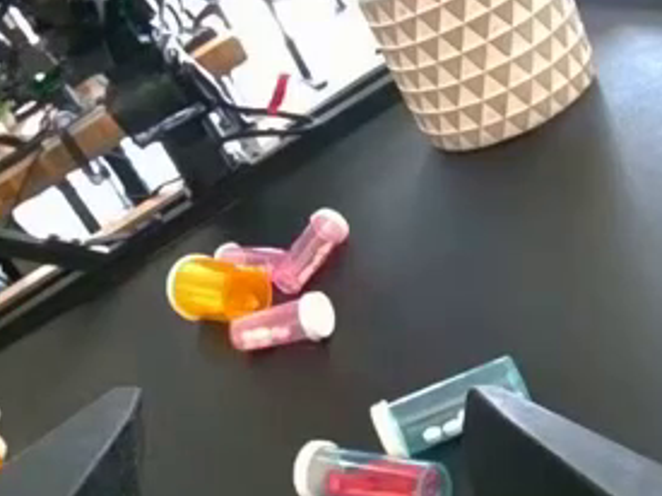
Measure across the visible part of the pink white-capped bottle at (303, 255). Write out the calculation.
Actual size ≈ 6.8 cm
Edge pixels: (276, 287), (340, 215)
Size in the image = √((340 - 276)² + (287 - 215)²) = 96 px
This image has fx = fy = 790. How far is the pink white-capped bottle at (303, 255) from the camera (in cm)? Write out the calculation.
Distance = focal length × actual size / size in the image = 790 × 6.8 / 96 = 56.0 cm
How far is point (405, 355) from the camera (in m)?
0.404
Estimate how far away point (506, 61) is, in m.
0.518
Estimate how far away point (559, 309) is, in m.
0.369
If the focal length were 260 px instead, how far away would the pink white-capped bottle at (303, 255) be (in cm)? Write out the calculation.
Distance = focal length × actual size / size in the image = 260 × 6.8 / 96 = 18.4 cm
